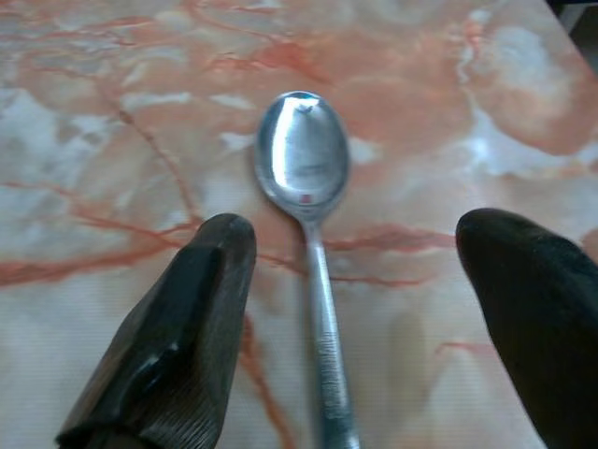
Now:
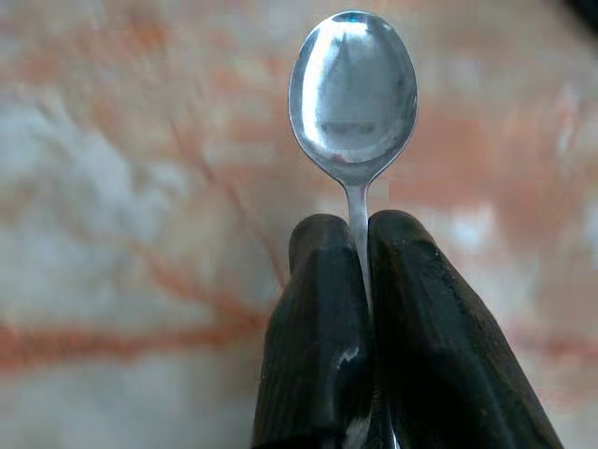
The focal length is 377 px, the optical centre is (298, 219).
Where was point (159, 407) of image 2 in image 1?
[81, 312]
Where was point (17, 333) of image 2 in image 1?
out of view
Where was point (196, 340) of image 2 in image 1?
[114, 259]
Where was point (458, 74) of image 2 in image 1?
out of view
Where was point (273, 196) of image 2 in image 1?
[187, 136]
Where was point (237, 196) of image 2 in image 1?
[155, 139]
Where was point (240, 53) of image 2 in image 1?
[163, 7]
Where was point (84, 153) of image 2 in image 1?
[12, 113]
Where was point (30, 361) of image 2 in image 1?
out of view
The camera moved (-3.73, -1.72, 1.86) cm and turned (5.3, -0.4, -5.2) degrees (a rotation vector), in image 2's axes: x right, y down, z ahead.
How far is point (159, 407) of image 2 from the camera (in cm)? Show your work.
Match in image 1: (81, 312)
Lens distortion: small
Without the rotation = (81, 312) rotated by (-5.3, 0.4, 5.2) degrees = (70, 329)
Disparity in x = 70 − 159 = -89 px
Pixels from centre = 70 − 298 = -228 px
Depth = (focal length × move right − pixels from centre × move ahead) ÷ disparity = (377 × (-3.73) − (-228) × 1.86) ÷ (-89) = (-1406.21 − (-424.08)) ÷ (-89) = -982.13 ÷ (-89) = 11.0 cm
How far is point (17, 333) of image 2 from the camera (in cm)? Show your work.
Match in image 1: out of view, so can't triangulate
Depth by eye ≈ 12.1 cm
